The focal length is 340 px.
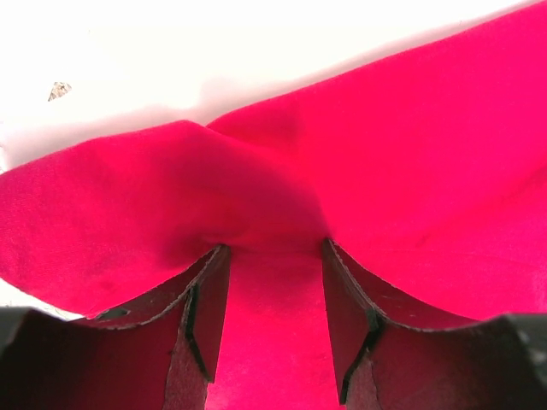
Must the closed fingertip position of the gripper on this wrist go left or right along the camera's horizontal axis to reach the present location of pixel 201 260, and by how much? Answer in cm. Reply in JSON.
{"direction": "left", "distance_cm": 2.5}

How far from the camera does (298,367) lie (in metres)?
0.182

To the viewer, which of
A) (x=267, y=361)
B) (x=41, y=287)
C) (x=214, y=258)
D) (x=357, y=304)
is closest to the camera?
(x=357, y=304)

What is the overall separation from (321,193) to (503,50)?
8.7 centimetres

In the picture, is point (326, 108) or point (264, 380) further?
point (264, 380)

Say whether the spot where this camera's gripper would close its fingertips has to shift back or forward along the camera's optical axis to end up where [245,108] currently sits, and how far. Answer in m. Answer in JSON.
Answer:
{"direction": "back", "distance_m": 0.019}

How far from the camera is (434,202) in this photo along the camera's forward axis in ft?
0.470

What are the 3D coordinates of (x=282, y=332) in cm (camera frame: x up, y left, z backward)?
(-6.5, -0.2, -17.2)

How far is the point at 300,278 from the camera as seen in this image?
0.159m

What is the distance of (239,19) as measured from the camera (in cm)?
12.2

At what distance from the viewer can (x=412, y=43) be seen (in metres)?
0.124

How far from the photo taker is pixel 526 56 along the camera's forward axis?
4.96 inches

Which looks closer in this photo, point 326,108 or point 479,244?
point 326,108

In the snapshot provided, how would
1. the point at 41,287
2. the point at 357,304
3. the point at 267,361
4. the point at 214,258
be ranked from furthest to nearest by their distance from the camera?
the point at 267,361
the point at 41,287
the point at 214,258
the point at 357,304

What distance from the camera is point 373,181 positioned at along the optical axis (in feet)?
0.457

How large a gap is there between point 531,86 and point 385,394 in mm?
130

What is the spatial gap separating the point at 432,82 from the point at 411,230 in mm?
62

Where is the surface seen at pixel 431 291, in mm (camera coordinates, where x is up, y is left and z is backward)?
(-42, -75, -163)

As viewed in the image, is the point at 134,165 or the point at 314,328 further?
the point at 314,328

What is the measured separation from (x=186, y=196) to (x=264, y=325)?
78 mm

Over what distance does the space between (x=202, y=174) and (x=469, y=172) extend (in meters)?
0.111

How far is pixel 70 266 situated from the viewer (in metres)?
0.144

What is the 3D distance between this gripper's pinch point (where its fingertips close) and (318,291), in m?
0.033

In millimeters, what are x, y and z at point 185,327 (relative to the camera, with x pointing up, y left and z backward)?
(-28, 22, -78)

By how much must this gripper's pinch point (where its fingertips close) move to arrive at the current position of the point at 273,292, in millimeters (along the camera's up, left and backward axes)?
(-23, 0, -12)

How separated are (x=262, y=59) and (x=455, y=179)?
94mm

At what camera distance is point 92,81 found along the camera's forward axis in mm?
131
